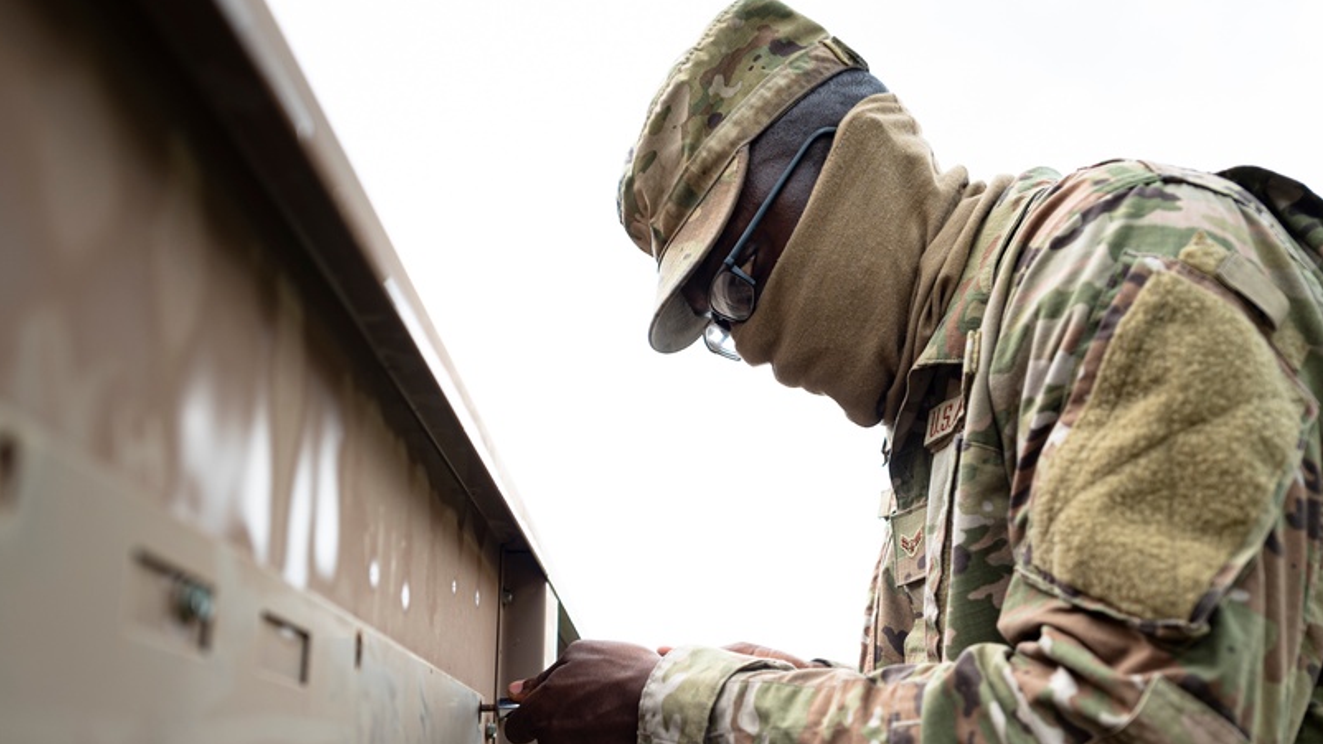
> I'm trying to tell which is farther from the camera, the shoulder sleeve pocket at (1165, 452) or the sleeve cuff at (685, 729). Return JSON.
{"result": "sleeve cuff"}
